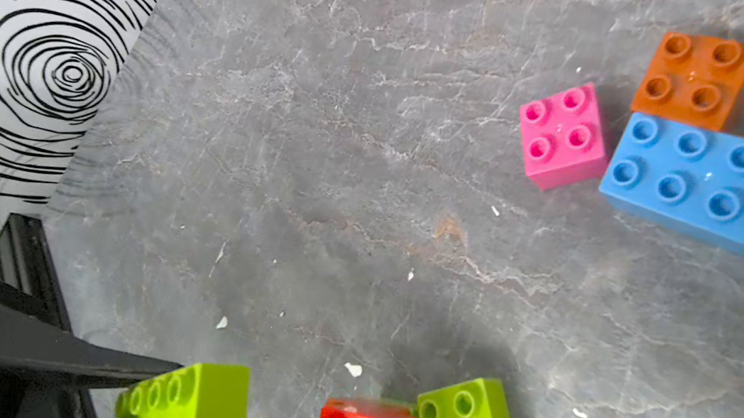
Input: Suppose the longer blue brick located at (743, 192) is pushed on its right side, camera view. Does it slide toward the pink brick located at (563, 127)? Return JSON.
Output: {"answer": "yes"}
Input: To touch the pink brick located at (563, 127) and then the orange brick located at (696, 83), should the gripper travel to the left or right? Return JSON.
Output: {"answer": "right"}
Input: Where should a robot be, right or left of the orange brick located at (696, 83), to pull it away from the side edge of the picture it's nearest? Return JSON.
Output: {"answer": "left"}
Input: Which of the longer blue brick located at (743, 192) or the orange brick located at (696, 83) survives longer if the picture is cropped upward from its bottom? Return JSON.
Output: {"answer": "the orange brick"}
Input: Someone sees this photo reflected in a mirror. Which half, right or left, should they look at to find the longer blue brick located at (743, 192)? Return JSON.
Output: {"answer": "left"}
